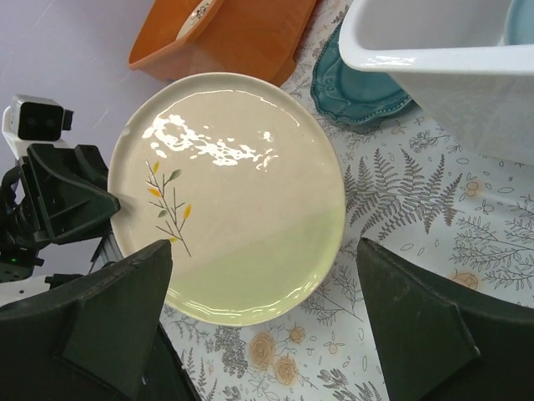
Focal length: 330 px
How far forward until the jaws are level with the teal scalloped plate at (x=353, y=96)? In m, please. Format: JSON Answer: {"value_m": 0.282}
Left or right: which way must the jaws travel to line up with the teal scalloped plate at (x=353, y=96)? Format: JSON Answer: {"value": "right"}
